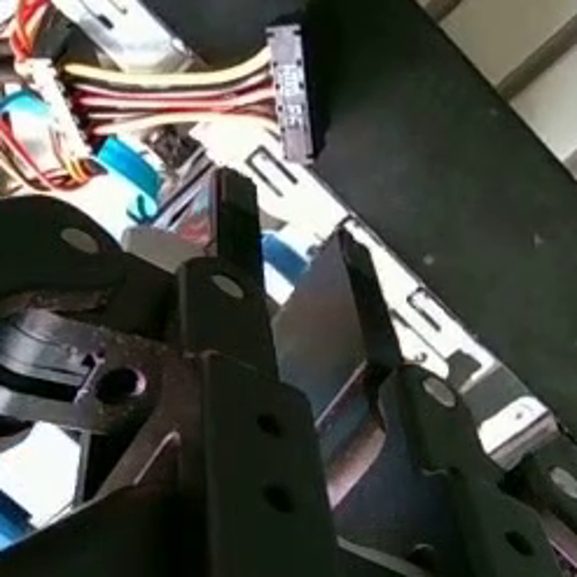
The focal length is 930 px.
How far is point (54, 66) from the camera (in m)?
0.171
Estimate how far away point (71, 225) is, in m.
0.114
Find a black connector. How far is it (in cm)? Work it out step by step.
Position in the image: (290, 89)
Endpoints: (282, 24), (300, 165)
Span in pixels = √((300 - 282)² + (165 - 24)²) = 142 px
True span ≈ 2.4 cm
Depth = focal length × true span / span in pixels = 930 × 2.4 / 142 = 15.7 cm
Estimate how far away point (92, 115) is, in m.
0.182
